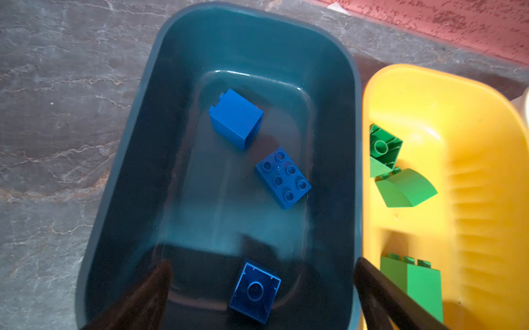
Turning the camera which way, left or right, would succeed in moving the dark teal container seen at (149, 85) toward the centre of the frame?
left
If the dark teal container seen at (149, 85) were pushed directly toward the centre of the photo, which way would it move in the image, right or left?
right
